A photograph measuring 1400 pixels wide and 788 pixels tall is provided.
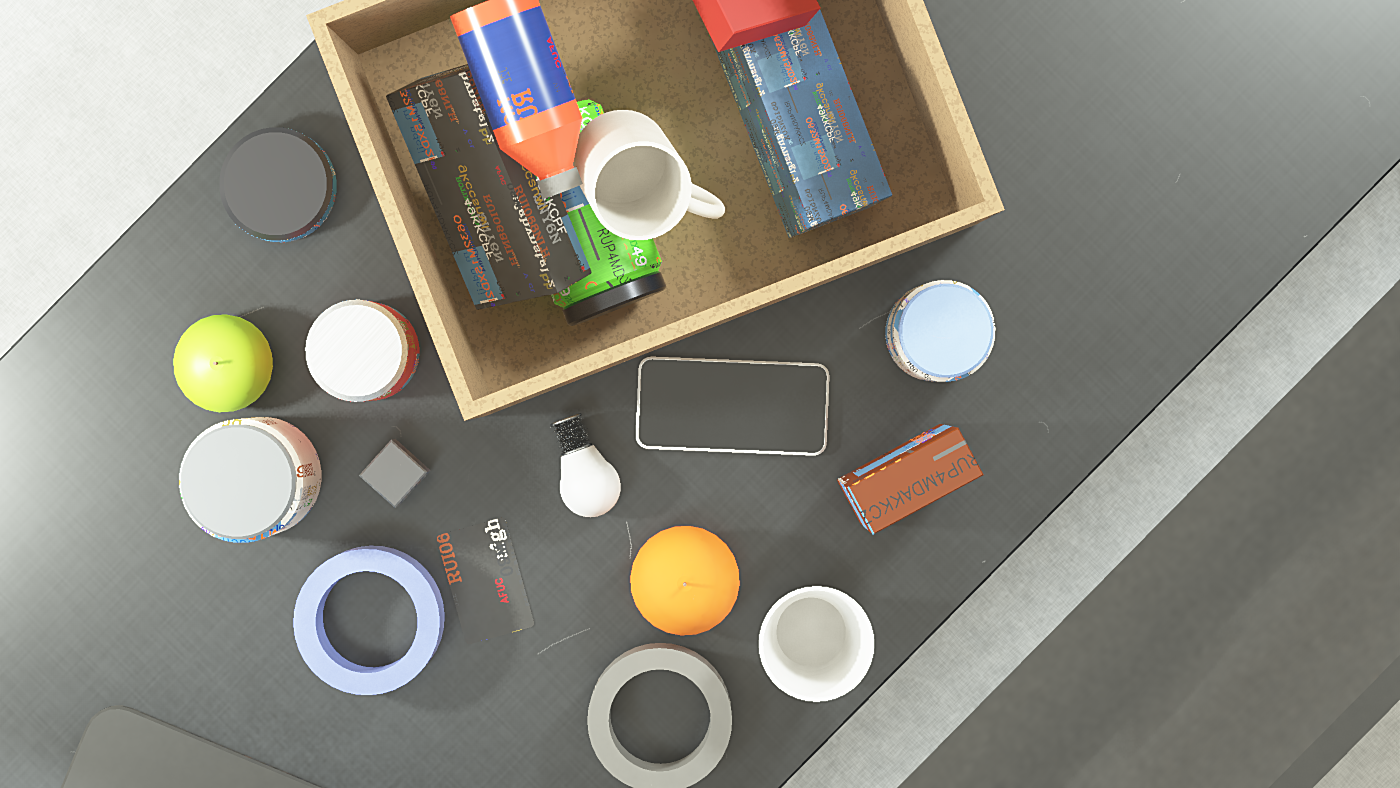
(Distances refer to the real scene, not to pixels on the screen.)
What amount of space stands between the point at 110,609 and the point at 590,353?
412 mm

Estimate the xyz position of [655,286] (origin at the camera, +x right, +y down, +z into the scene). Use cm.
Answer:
(-3.3, -7.9, 239.2)

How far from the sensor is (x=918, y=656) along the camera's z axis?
10.768 ft

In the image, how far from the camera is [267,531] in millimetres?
2336

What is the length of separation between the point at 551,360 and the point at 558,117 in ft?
0.803

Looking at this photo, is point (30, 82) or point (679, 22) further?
point (30, 82)

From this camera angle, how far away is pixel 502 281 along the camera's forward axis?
2.384 meters

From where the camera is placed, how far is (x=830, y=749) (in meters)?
3.282

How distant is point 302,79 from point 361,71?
61 mm

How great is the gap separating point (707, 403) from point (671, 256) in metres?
0.115

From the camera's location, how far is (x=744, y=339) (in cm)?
246.1

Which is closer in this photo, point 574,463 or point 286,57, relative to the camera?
point 574,463

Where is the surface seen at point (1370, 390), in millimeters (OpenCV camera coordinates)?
(598, -3, 2900)

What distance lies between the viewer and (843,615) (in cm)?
244.8

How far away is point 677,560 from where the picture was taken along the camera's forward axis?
7.841ft

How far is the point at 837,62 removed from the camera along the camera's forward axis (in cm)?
238.5

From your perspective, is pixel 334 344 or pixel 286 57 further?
pixel 286 57

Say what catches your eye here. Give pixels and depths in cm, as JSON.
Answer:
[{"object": "box", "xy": [485, 195], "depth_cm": 235.6}, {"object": "phone", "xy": [732, 406], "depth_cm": 245.3}]
